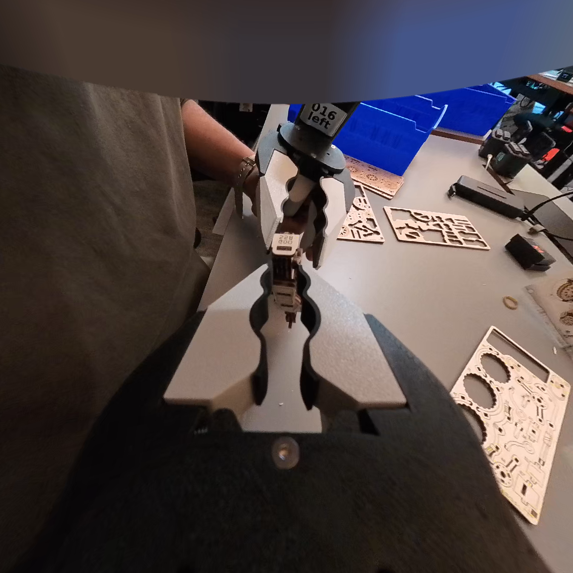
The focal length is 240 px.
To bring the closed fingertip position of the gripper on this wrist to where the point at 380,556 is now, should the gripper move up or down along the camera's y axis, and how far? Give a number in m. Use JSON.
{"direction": "down", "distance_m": 0.057}

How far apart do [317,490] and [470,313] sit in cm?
35.0

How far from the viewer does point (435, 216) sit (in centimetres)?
43.8

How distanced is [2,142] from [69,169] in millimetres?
23

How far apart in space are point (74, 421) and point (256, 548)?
0.140 meters

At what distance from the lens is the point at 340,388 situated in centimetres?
6.7

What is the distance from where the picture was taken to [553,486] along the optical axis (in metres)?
0.202

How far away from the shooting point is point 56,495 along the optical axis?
12.9 centimetres

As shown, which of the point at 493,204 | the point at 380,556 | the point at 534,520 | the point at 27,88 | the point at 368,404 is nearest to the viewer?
the point at 380,556

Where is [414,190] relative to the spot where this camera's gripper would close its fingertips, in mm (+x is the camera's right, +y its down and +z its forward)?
(263, -183, 341)

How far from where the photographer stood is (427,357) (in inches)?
10.24

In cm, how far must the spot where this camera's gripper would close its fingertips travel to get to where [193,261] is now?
16.6

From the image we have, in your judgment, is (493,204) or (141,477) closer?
(141,477)

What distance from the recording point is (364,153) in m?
0.514

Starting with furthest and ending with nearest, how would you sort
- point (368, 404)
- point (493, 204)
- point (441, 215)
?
point (493, 204)
point (441, 215)
point (368, 404)

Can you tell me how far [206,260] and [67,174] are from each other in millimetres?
278

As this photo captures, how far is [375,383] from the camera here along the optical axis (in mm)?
68

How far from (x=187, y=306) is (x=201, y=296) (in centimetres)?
2.9

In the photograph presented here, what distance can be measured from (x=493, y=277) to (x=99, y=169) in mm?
472

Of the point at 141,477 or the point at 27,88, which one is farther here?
the point at 27,88

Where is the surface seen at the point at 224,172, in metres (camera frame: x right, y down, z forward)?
(-0.085, -0.156, 0.330)

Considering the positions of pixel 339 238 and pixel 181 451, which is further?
pixel 339 238

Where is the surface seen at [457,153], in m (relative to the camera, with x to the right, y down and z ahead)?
(0.474, -0.368, 0.665)

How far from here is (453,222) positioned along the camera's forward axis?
43.5cm

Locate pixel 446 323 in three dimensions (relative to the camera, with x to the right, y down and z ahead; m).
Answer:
(0.194, 0.045, 0.293)

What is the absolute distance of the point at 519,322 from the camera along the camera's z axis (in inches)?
12.31

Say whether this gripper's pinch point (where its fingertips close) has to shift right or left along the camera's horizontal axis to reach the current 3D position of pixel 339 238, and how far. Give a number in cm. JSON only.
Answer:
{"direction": "right", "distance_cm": 7.9}
